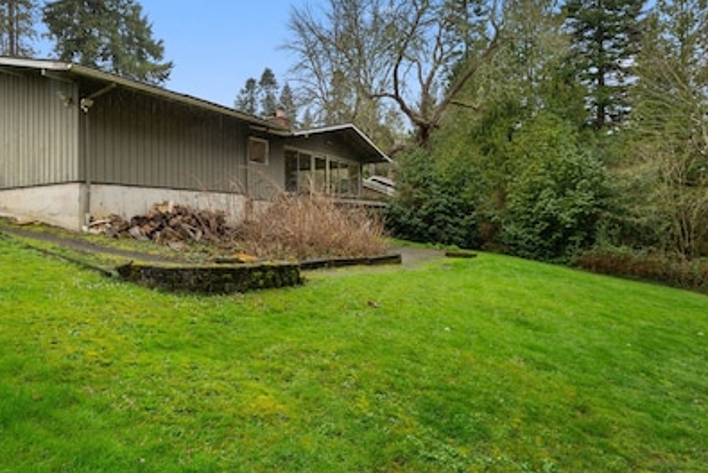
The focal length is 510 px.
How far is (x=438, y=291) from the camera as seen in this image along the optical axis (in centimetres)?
888

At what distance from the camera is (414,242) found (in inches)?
790

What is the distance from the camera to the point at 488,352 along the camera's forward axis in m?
6.10

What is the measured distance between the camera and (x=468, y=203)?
20.0m

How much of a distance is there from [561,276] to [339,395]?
36.6ft

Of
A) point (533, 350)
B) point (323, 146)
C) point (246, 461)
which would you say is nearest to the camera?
point (246, 461)

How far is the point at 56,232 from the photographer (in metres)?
10.5

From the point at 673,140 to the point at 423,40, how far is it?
13.5m

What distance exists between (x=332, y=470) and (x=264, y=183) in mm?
14835

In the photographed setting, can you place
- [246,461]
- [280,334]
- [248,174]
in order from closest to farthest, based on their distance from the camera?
1. [246,461]
2. [280,334]
3. [248,174]

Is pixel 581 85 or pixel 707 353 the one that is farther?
pixel 581 85

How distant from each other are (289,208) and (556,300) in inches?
213

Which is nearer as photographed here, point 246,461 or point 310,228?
point 246,461

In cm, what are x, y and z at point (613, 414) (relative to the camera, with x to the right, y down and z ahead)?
(235, 163, 520)

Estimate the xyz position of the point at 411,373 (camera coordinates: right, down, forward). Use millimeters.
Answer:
(501, 1268, 4991)

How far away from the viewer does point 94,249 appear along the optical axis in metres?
8.48

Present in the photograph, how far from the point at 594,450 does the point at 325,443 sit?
2305mm

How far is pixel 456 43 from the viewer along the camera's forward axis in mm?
26410

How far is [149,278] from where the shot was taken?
6.37 m

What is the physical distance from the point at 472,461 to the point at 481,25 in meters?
26.0

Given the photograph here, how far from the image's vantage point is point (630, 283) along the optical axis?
50.4 feet

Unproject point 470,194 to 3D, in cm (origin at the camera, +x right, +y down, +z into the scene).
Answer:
(424, -164, 1997)

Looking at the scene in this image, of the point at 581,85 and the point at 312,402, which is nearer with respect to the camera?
the point at 312,402
